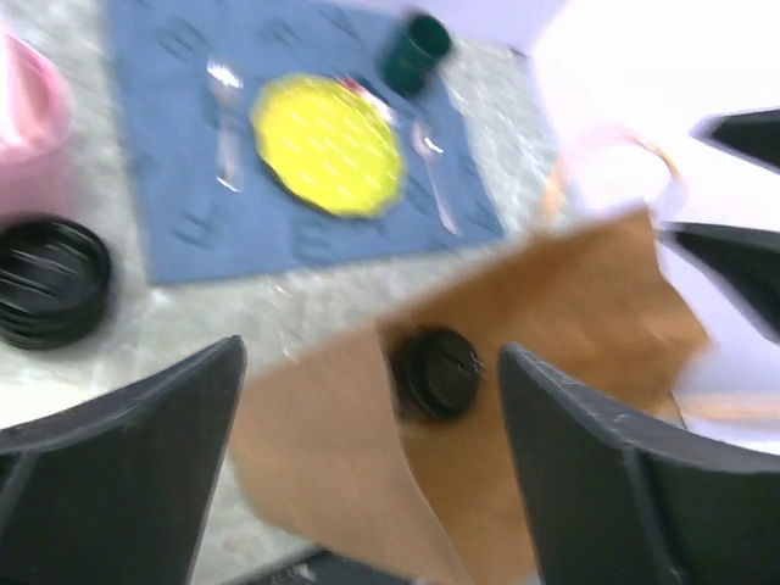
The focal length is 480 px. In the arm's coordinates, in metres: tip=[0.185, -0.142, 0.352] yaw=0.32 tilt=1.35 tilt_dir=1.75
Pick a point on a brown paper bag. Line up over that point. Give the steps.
Brown paper bag: at (410, 499)
Going straight down, the gripper lands at: (185, 452)
Offset right in the picture ≈ 0.057 m
Offset up in the picture ≈ -0.040 m
Picture right, in the arm's axes = (cos(yaw), sin(yaw)) = (cos(0.32), sin(0.32)) = (0.949, 0.315)
Picture up, in the arm's axes = (-sin(yaw), cos(yaw)) = (-0.315, 0.949)
Move = offset right × picture right + offset up × picture up = 0.057 × (0.949, 0.315) + (-0.040) × (-0.315, 0.949) = (0.067, -0.020) m
New position = tip + move = (0.185, -0.142) + (0.067, -0.020) = (0.252, -0.162) m
Length of the move = √(0.067² + (-0.020)²) = 0.070 m
Lined up already (within 0.02 m)? 0.070 ≥ 0.02, so no
